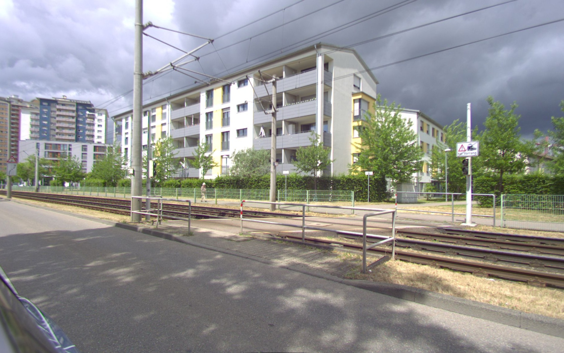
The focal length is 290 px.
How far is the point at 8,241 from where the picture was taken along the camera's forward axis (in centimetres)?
785

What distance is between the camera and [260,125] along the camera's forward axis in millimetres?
31050

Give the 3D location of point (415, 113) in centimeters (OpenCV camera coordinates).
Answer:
(1782, -784, 3794)

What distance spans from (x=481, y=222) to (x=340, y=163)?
58.4 feet

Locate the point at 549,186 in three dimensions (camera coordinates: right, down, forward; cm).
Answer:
(1413, 56, 1523)

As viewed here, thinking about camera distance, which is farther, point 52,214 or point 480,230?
point 52,214

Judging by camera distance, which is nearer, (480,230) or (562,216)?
(480,230)

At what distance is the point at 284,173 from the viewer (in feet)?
74.5

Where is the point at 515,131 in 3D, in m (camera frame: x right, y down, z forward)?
(13.68, -2.47, 16.86)

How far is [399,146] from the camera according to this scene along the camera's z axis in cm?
2322

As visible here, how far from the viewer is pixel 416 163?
22935mm

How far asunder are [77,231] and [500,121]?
21.7 metres

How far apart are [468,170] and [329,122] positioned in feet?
56.4

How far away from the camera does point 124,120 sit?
5336 centimetres

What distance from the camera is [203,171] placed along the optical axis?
37032 millimetres

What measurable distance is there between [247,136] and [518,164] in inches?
913

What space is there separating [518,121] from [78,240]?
2187 cm

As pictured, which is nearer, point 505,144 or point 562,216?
point 562,216

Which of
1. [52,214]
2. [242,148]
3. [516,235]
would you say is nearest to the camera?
[516,235]

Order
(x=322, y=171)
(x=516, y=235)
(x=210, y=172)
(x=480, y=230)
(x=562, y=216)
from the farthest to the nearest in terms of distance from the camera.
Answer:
1. (x=210, y=172)
2. (x=322, y=171)
3. (x=562, y=216)
4. (x=480, y=230)
5. (x=516, y=235)

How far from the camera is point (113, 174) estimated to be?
46.0 meters

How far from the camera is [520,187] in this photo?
16089 mm

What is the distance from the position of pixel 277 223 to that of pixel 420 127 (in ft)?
115
